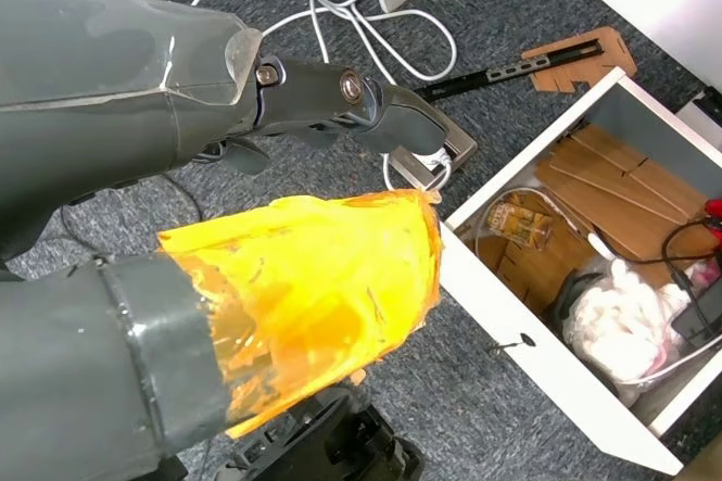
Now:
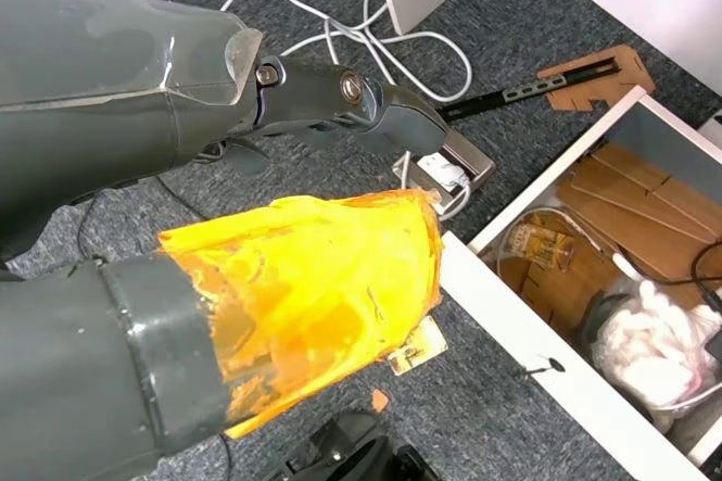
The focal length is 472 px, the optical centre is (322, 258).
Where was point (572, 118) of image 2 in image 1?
[554, 100]
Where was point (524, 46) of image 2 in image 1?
[510, 26]
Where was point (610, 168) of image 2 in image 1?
[589, 150]
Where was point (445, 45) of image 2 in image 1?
[431, 23]
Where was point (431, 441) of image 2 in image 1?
[407, 414]
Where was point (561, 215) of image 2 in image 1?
[540, 195]
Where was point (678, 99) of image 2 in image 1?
[659, 82]
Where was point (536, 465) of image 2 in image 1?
[508, 437]
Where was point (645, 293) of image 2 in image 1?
[616, 272]
